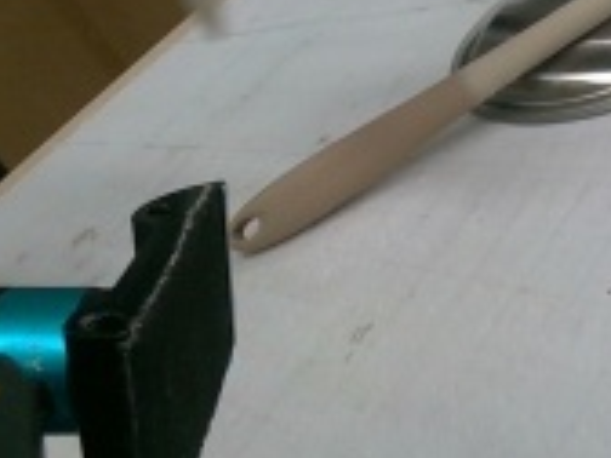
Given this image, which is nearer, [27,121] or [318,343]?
[318,343]

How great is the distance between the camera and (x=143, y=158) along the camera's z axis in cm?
49.7

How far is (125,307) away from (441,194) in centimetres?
23.4

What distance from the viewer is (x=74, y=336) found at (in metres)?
0.07

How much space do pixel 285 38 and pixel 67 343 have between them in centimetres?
48.1

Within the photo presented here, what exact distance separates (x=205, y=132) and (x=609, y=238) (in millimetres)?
291

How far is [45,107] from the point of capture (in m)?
2.01

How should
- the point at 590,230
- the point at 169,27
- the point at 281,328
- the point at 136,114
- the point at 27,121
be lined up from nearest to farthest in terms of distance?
the point at 590,230
the point at 281,328
the point at 136,114
the point at 27,121
the point at 169,27

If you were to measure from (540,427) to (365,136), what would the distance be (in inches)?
5.91

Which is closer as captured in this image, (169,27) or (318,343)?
(318,343)

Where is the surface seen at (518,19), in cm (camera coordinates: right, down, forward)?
(9.9, -9.7, 35.7)

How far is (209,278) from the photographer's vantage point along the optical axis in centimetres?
9.6

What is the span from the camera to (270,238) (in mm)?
330

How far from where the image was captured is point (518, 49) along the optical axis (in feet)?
0.98

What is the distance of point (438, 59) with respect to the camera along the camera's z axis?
0.39 metres

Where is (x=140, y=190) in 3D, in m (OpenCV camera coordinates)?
(-0.094, -0.022, 0.459)

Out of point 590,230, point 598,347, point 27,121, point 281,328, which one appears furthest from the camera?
point 27,121

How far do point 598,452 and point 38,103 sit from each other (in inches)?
78.35

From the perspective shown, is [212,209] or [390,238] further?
[390,238]

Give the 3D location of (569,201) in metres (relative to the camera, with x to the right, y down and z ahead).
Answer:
(0.088, -0.009, 0.257)

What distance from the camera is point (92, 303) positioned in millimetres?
77

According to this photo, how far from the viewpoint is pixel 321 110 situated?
1.352 ft

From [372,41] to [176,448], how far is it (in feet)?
1.27
